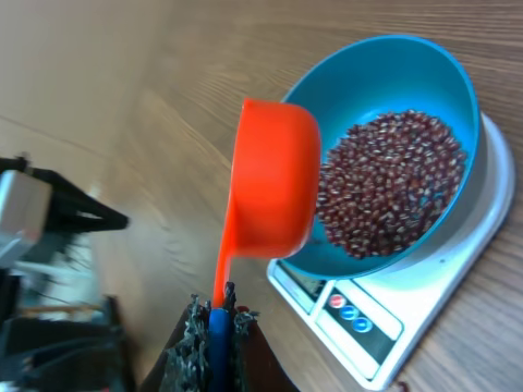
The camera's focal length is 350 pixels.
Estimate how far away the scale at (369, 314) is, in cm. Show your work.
Real span ≈ 18.0 cm
Edges: (316, 332), (511, 197)
Span in the image = √((511 - 316)² + (332 - 197)²) = 237 px
Distance from the camera = focal length · real span / span in the image = 350 · 18.0 / 237 = 26.6 cm
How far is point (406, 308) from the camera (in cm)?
25.2
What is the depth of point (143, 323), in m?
0.59
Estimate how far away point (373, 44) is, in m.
0.24
